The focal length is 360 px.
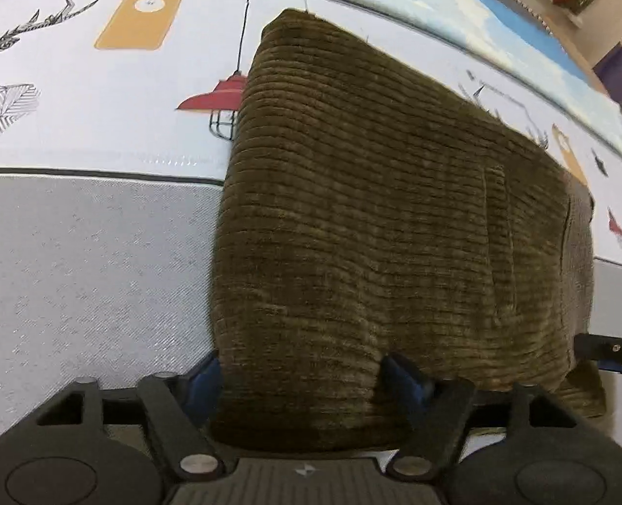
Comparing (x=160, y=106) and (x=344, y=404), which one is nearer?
(x=344, y=404)

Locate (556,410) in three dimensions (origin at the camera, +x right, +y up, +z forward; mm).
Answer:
(62, -39, 70)

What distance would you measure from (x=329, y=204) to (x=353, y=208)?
0.013 m

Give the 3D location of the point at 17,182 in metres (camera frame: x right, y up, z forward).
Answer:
(-0.182, 0.047, 0.168)

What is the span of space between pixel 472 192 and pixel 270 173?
121 millimetres

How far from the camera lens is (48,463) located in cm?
4.6

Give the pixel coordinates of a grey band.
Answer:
[64, 262]

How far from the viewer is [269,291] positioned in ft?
0.483

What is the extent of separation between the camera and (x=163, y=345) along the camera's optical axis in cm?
16.9

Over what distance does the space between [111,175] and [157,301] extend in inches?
3.37

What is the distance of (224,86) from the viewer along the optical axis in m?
0.256

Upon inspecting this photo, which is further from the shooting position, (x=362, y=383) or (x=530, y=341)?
(x=530, y=341)

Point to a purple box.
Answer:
[619, 72]

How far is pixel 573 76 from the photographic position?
0.772m

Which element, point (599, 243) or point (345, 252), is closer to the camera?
point (345, 252)

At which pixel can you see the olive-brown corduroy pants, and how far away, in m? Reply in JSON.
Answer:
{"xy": [391, 237], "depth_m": 0.178}

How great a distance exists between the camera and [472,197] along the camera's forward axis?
0.199 m

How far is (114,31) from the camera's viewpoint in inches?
9.53

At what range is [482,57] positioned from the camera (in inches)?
19.04

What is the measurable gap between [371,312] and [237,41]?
0.270 m
